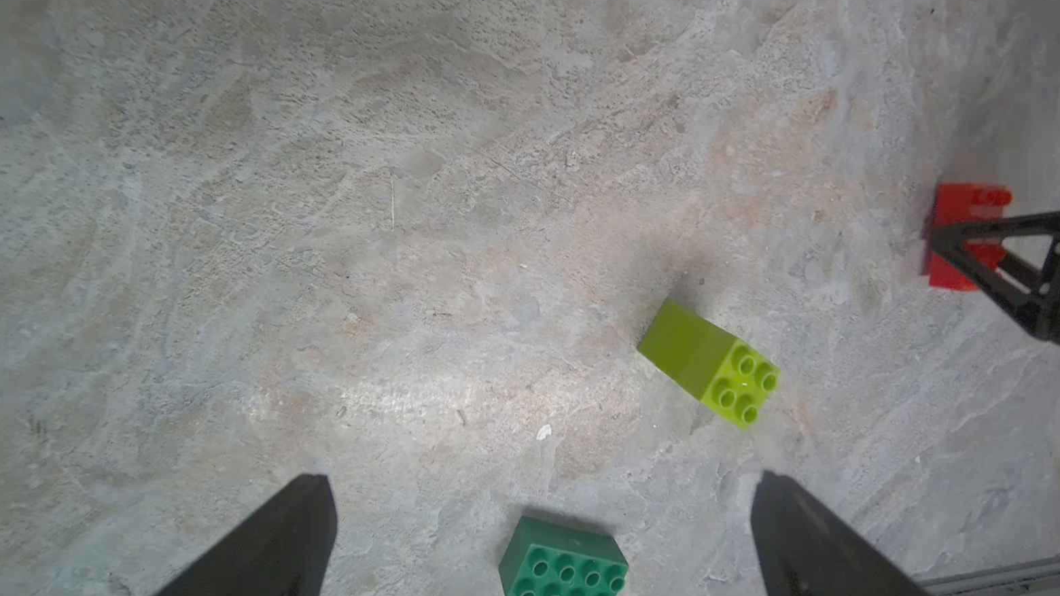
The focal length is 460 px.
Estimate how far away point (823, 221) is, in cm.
27.0
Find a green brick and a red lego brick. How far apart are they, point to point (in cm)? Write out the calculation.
Green brick: pixel (560, 565), depth ≈ 22.8 cm
Red lego brick: pixel (964, 202), depth ≈ 28.7 cm
Gap in the image plane ≈ 30.9 cm
Depth gap = 28.7 − 22.8 = 5.9 cm
Distance = √(gap in the image plane² + depth gap²) = √(30.9² + 5.9²) = 31.5 cm
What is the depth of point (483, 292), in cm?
21.4
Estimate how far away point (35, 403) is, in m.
0.17
